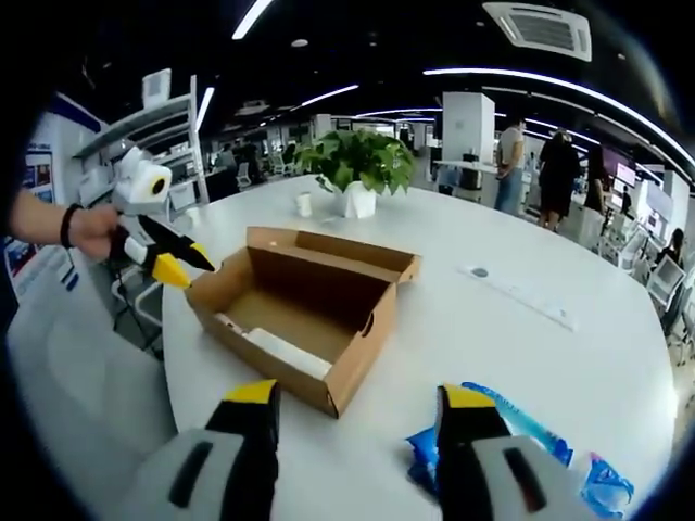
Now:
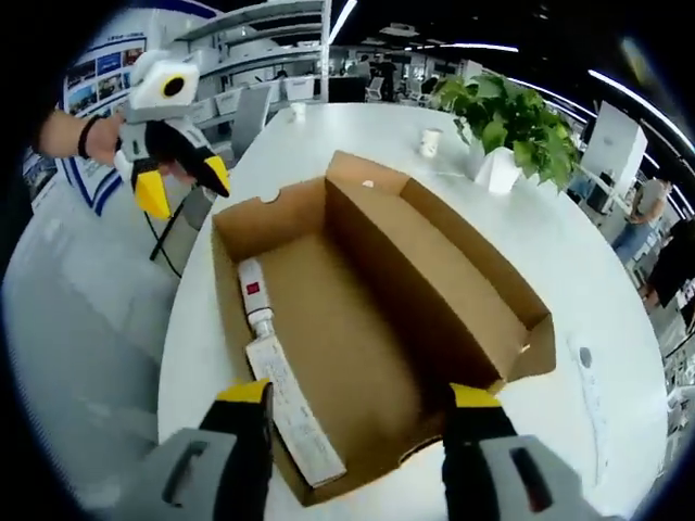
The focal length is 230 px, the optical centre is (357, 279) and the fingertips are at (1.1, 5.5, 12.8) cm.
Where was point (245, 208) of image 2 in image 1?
[205, 278]
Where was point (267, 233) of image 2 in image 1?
[224, 292]
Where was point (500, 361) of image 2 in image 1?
[387, 279]
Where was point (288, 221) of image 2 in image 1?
[234, 281]
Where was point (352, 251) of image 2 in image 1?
[282, 285]
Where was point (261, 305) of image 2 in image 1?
[242, 331]
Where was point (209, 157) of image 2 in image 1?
[192, 244]
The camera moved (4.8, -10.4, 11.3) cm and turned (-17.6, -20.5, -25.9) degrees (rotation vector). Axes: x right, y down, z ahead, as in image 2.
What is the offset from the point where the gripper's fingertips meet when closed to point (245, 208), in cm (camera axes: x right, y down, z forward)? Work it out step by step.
In image 1: (205, 278)
Lens distortion: too large to triangulate
Depth ≈ 24.0 cm
Right of the camera ≈ -13.3 cm
Down from the camera ≈ -8.4 cm
Offset = (right, down, depth) − fingertips = (-13.3, -8.4, 24.0) − (1.1, 5.5, 12.8) = (-14.4, -13.9, 11.2) cm
Would closing now pinch that exact spot? no
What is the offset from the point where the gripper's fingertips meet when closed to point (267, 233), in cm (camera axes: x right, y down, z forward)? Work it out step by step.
In image 1: (224, 292)
Lens distortion: too large to triangulate
Depth ≈ 28.1 cm
Right of the camera ≈ -11.8 cm
Down from the camera ≈ -6.0 cm
Offset = (right, down, depth) − fingertips = (-11.8, -6.0, 28.1) − (1.1, 5.5, 12.8) = (-12.9, -11.5, 15.3) cm
Would closing now pinch that exact spot? no
